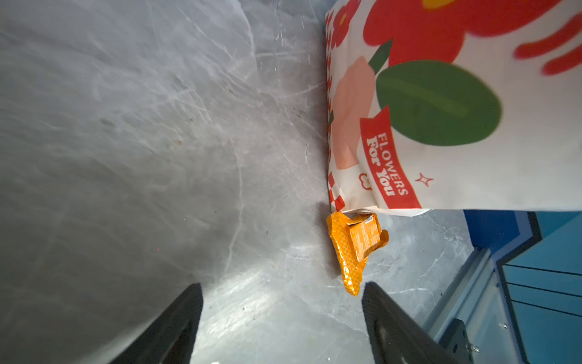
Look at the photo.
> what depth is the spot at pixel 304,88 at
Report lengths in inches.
8.1 in.
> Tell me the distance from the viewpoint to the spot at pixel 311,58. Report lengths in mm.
219 mm.
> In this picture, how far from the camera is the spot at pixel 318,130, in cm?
20.9 cm.
